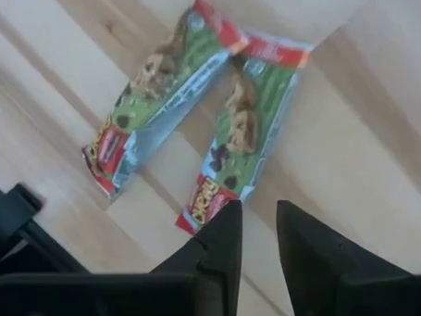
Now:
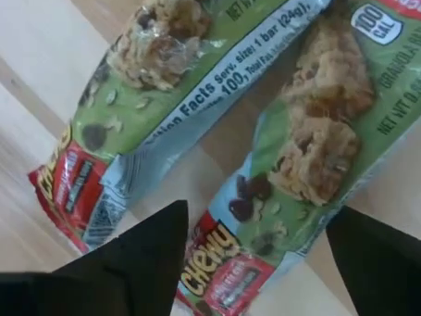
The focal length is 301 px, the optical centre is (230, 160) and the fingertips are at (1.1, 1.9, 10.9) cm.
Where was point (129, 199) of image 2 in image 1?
[137, 158]
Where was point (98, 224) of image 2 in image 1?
[120, 173]
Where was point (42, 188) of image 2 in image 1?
[89, 154]
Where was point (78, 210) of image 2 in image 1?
[110, 163]
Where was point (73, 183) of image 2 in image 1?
[109, 147]
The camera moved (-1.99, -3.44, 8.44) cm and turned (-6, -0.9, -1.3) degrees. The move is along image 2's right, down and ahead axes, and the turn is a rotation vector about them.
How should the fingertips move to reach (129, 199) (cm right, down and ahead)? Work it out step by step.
Match in image 1: (137, 158)
Lens distortion: small
With the camera's turn undone = (137, 158) rotated by (6, 0.9, 1.3) degrees = (142, 124)
Parallax in y = 124 − 199 = -75 px
Pixels from centre = 124 − 160 = -36 px
Depth = (focal length × move down − pixels from centre × move ahead) ÷ parallax = (301 × (-3.44) − (-36) × 8.44) ÷ (-75) = (-1035.44 − (-303.84)) ÷ (-75) = -731.6 ÷ (-75) = 9.8 cm
Right of the camera = (x − centre x) × depth ÷ focal length = (129 − 230) × 9.8 ÷ 301 = -3.3 cm
Down from the camera = (y − centre y) × depth ÷ focal length = (199 − 160) × 9.8 ÷ 301 = 1.3 cm
From the fingertips = (right, down, depth) − fingertips = (-3.3, 1.3, 9.8) − (1.1, 1.9, 10.9) = (-4.4, -0.6, -1.1) cm
If I closed now, would that point be between the fingertips? maybe
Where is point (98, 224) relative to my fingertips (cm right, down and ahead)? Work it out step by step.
Match in image 1: (120, 173)
Lens distortion: small
With the camera's turn undone = (120, 173) rotated by (6, 0.9, 1.3) degrees = (125, 139)
Parallax in y = 139 − 224 = -85 px
Pixels from centre = 139 − 160 = -21 px
Depth = (focal length × move down − pixels from centre × move ahead) ÷ parallax = (301 × (-3.44) − (-21) × 8.44) ÷ (-85) = (-1035.44 − (-177.24)) ÷ (-85) = -858.2 ÷ (-85) = 10.1 cm
Right of the camera = (x − centre x) × depth ÷ focal length = (98 − 230) × 10.1 ÷ 301 = -4.4 cm
Down from the camera = (y − centre y) × depth ÷ focal length = (224 − 160) × 10.1 ÷ 301 = 2.1 cm
From the fingertips = (right, down, depth) − fingertips = (-4.4, 2.1, 10.1) − (1.1, 1.9, 10.9) = (-5.5, 0.2, -0.8) cm
If I closed now, would that point be between the fingertips? no
